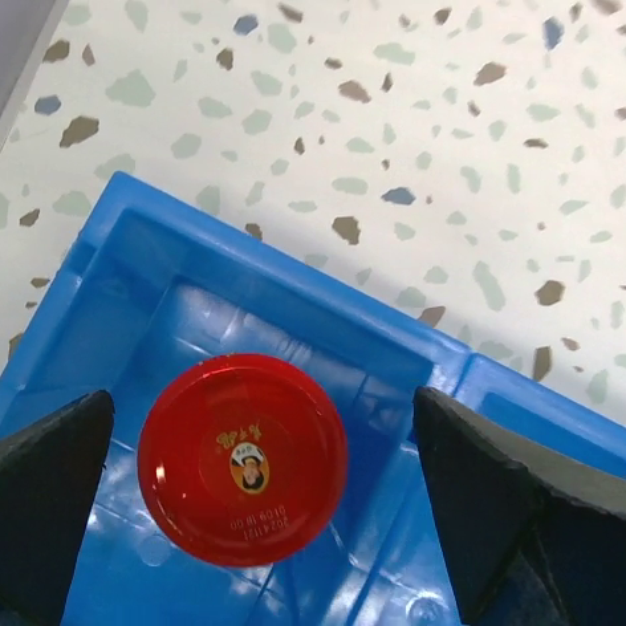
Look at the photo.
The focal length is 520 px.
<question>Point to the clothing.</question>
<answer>no clothing in view</answer>
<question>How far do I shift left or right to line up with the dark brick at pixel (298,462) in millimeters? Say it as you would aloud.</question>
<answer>not in this picture</answer>
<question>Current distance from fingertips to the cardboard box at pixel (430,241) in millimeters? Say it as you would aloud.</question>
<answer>no cardboard box in view</answer>
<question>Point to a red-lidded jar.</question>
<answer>(243,460)</answer>
